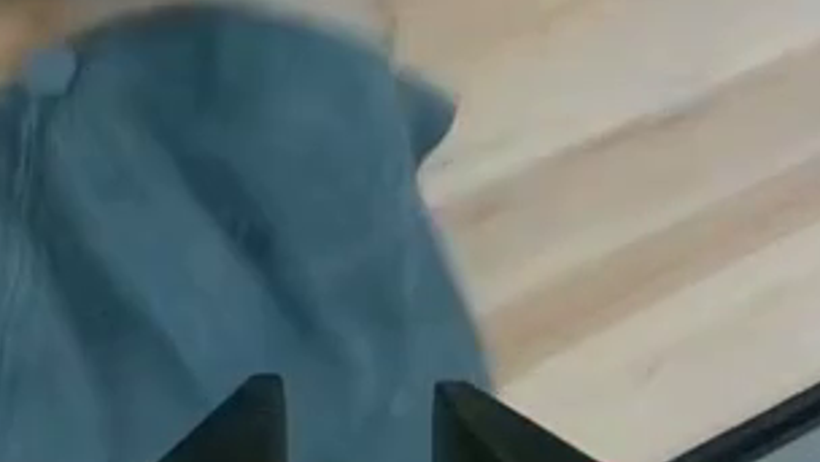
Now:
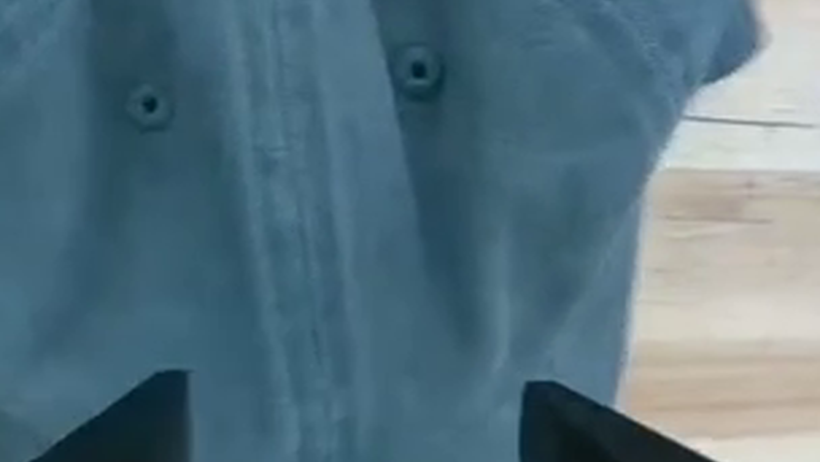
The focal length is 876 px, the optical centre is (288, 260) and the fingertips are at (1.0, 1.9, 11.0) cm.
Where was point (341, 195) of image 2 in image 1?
[236, 321]
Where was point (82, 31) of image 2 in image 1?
[55, 303]
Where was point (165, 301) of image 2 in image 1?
[164, 427]
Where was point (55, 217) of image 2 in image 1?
[85, 411]
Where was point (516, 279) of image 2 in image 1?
[361, 326]
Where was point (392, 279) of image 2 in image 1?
[286, 357]
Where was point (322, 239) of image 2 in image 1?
[234, 356]
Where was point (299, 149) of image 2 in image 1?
[198, 312]
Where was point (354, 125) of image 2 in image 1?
[225, 284]
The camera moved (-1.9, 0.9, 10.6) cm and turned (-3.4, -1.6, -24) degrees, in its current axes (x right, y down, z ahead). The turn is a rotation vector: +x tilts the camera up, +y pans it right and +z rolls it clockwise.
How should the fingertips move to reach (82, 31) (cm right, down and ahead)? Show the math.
Same point in image 1: (55, 303)
Lens distortion: small
Without the rotation = (55, 303) rotated by (3.4, 1.6, 24) degrees = (93, 159)
Shift in y = 159 - 31 = 128 px
Pixels from centre = 159 - 260 = -101 px
Depth = (focal length · move down - pixels from centre · move ahead) / shift = (876 · 0.9 - (-101) · 10.6) / 128 = (788.4 - (-1070.6)) / 128 = 1859 / 128 = 14.5 cm
Right of the camera = (x - centre x) · depth / focal length = (82 - 288) · 14.5 / 876 = -3.4 cm
Down from the camera = (y - centre y) · depth / focal length = (31 - 260) · 14.5 / 876 = -3.8 cm
Offset = (right, down, depth) - fingertips = (-3.4, -3.8, 14.5) - (1.0, 1.9, 11.0) = (-4.4, -5.7, 3.5) cm
If I closed now, would that point be between the fingertips? no
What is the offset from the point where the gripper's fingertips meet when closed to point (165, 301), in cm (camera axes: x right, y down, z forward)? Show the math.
Same point in image 1: (164, 427)
Lens distortion: small, but the shift is too small to rely on once the turn is undone
Depth ≈ 16.6 cm
Right of the camera = (x - centre x) · depth / focal length = (165 - 288) · 16.6 / 876 = -2.3 cm
Down from the camera = (y - centre y) · depth / focal length = (301 - 260) · 16.6 / 876 = 0.8 cm
Offset = (right, down, depth) - fingertips = (-2.3, 0.8, 16.6) - (1.0, 1.9, 11.0) = (-3.3, -1.1, 5.6) cm
If I closed now, would that point be between the fingertips? no
